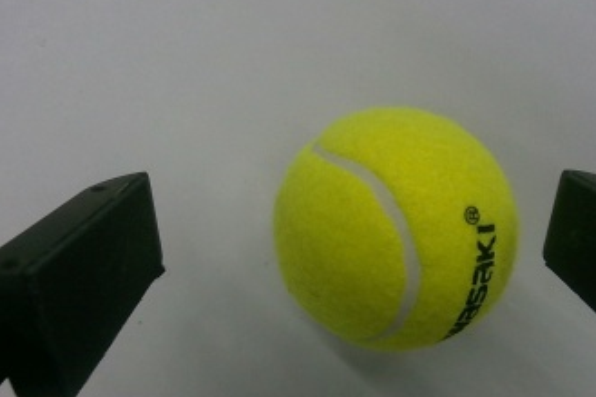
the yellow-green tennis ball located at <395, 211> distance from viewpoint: 8 centimetres
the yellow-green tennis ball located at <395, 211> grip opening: 6 centimetres
